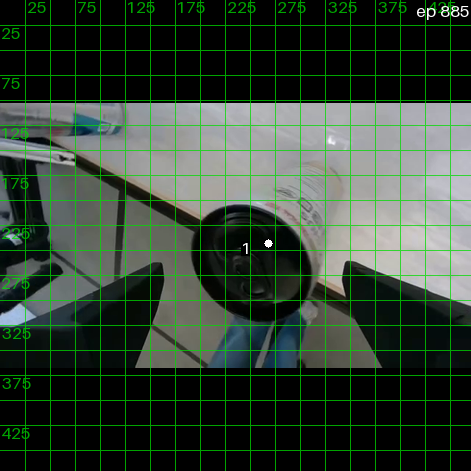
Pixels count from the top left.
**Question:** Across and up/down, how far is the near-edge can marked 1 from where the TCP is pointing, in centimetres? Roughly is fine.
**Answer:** 0 cm right and 2 cm up.

